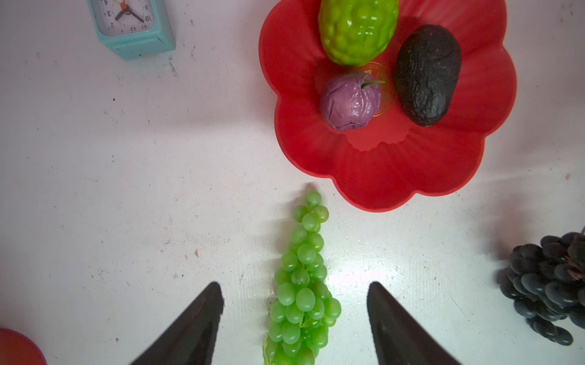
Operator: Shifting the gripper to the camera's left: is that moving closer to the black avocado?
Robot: no
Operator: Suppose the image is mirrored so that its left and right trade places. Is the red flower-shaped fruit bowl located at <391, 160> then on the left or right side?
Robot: left
